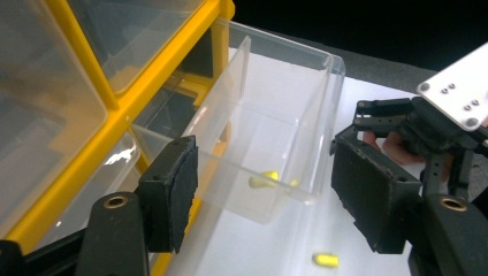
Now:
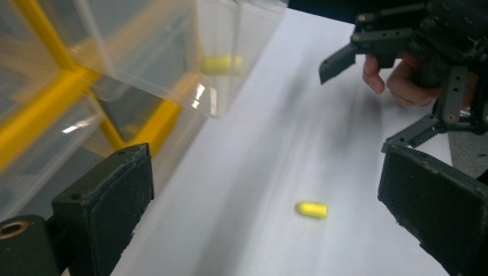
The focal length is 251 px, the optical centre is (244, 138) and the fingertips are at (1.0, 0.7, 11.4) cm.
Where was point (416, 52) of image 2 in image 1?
[405, 136]
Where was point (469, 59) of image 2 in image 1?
[444, 150]
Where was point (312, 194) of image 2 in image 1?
[325, 247]
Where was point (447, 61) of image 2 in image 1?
[428, 148]
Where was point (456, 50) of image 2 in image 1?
[434, 142]
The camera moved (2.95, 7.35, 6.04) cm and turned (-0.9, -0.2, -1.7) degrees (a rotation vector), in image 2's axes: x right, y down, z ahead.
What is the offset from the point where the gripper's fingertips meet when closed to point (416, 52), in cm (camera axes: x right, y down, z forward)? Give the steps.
Same point in image 1: (405, 136)
Lens distortion: small
Corrected for the turn = (405, 136) rotated by (0.9, 0.2, 1.7) degrees = (406, 137)
Parallax in y = 137 - 52 = 85 px
Pixels from centre = 137 - 138 = -1 px
Depth = (focal length * move down - pixels from centre * move ahead) / parallax = (251 * 7.35 - (-1) * 6.04) / 85 = (1844.85 - (-6.04)) / 85 = 1850.89 / 85 = 21.8 cm
Right of the camera ~ 15.1 cm
Down from the camera ~ -7.6 cm
From the fingertips = (right, down, depth) - fingertips = (15.1, -7.6, 21.8) - (1.0, 0.7, 11.4) = (14.1, -8.3, 10.4) cm
Is that point where the fingertips would close? no
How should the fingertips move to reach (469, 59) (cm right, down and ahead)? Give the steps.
Same point in image 1: (444, 150)
Lens distortion: small
Corrected for the turn = (444, 150) rotated by (0.9, 0.2, 1.7) degrees = (445, 152)
Parallax in y = 152 - 59 = 93 px
Pixels from centre = 152 - 138 = 14 px
Depth = (focal length * move down - pixels from centre * move ahead) / parallax = (251 * 7.35 - 14 * 6.04) / 93 = (1844.85 - 84.56) / 93 = 1760.29 / 93 = 18.9 cm
Right of the camera ~ 17.1 cm
Down from the camera ~ -6.0 cm
From the fingertips = (right, down, depth) - fingertips = (17.1, -6.0, 18.9) - (1.0, 0.7, 11.4) = (16.1, -6.7, 7.5) cm
Is that point where the fingertips would close? no
